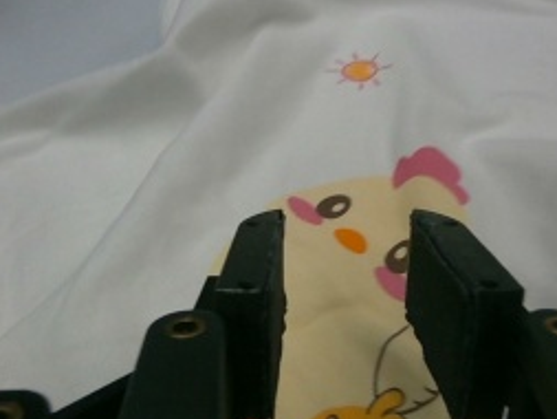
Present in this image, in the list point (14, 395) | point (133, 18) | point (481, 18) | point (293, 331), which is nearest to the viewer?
point (14, 395)

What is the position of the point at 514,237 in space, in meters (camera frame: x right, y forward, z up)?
(0.073, 0.143, -0.009)

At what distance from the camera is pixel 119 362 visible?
0.143 metres

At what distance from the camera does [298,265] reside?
0.506 feet

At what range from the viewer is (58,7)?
11.74 inches

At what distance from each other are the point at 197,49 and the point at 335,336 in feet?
0.484

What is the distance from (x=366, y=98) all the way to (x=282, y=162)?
0.147 feet

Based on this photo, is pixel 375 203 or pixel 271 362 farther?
pixel 375 203

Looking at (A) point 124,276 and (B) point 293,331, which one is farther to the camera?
(A) point 124,276

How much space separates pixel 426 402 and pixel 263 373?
6.6cm

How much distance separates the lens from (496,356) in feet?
0.230

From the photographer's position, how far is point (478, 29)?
19.8 cm

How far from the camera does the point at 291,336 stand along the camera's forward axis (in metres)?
0.139

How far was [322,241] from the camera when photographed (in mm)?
159

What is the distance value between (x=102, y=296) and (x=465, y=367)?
12.2cm

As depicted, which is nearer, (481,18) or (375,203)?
(375,203)

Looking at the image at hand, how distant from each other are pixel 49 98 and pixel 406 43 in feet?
0.547

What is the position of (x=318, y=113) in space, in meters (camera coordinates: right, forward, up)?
(0.017, 0.199, 0.040)

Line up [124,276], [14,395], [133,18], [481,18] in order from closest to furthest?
[14,395] → [124,276] → [481,18] → [133,18]

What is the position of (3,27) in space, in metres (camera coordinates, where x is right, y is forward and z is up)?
(-0.160, 0.290, 0.106)

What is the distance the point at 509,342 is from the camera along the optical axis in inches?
2.75

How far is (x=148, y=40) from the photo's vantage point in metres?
0.259

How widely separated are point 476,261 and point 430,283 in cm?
1.0
